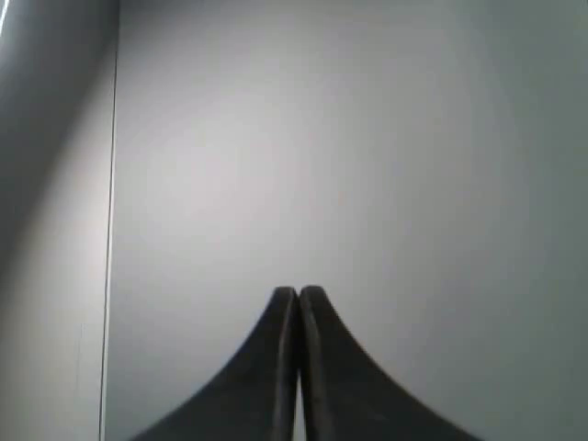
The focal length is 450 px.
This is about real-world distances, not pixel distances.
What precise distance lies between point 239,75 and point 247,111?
0.172 feet

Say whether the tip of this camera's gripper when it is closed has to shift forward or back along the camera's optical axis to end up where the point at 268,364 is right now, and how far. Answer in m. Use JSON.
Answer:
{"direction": "back", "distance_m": 0.040}

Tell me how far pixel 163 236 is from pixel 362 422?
0.562 metres

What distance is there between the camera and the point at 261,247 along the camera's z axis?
0.569m

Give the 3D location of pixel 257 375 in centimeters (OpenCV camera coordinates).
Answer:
(-0.6, 2.9, 7.6)

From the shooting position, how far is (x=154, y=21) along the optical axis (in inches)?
25.27

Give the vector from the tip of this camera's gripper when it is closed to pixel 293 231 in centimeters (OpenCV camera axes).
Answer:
(0.0, 0.7, 44.5)

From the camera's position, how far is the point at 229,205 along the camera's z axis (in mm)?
586

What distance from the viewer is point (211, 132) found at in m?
0.606

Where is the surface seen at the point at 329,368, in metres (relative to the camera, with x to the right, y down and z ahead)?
(0.006, 0.029, 0.078)

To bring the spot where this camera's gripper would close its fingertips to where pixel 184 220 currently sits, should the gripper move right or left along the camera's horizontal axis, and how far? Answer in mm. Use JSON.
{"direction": "left", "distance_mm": 143}

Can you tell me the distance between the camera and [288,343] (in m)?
0.090

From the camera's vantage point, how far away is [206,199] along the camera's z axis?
0.593 m

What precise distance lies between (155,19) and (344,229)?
0.397m

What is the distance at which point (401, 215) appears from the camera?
545 millimetres

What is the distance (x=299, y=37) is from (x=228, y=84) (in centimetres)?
11.4

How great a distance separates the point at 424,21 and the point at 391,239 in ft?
0.937

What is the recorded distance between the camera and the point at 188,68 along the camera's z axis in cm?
62.4

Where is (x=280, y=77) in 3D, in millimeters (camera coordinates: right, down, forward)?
(-16, -163, 603)

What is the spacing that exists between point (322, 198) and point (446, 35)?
0.859ft

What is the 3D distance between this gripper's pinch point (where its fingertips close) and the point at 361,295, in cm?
43.0

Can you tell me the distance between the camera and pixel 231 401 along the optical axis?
67 millimetres
